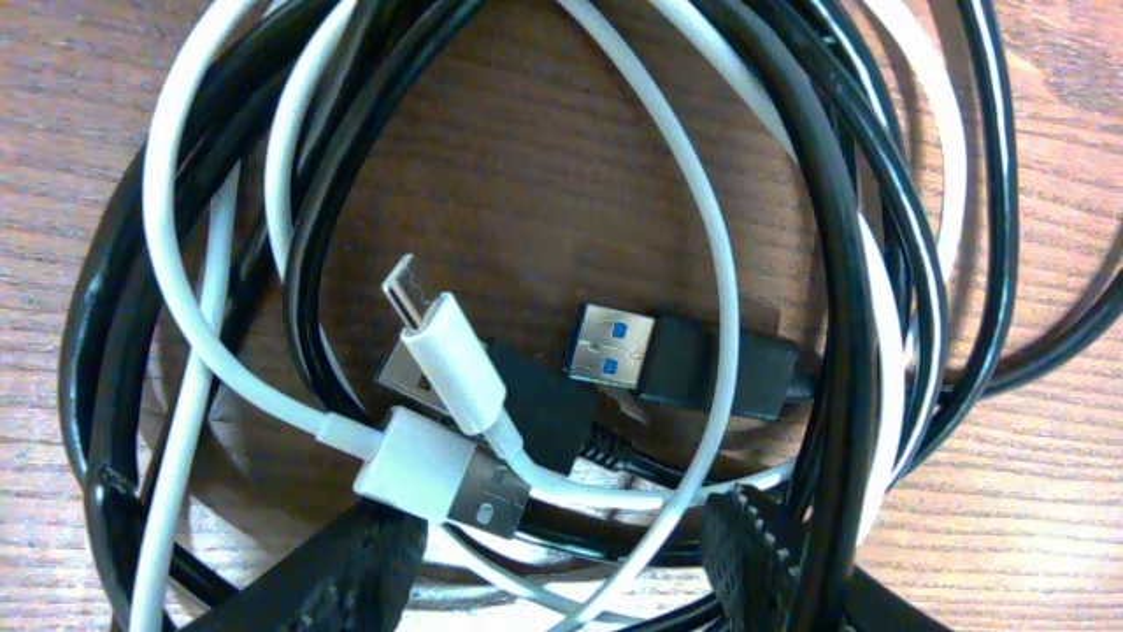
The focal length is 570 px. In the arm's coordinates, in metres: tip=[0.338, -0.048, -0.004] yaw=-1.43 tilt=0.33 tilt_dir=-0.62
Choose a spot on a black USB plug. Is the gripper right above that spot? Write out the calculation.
Black USB plug: pixel (644, 353)
Spot straight below the gripper: (553, 501)
Gap right in the image: about 0.015 m
Gap up in the image: about 0.027 m
Image right, in the arm's axes = (cos(yaw), sin(yaw)) = (cos(-1.43), sin(-1.43)) = (0.140, -0.990)
Image up, in the arm's axes = (-sin(yaw), cos(yaw)) = (0.990, 0.140)
Move = gap right * image right + gap up * image up = 0.015 * (0.140, -0.990) + 0.027 * (0.990, 0.140) = (0.029, -0.011) m
Target = tip + move = (0.338, -0.048) + (0.029, -0.011) = (0.367, -0.059) m
Distance to move = sqrt(0.029^2 + (-0.011)^2) = 0.031 m
Lined up (within 0.02 m)? 0.031 >= 0.02, so no
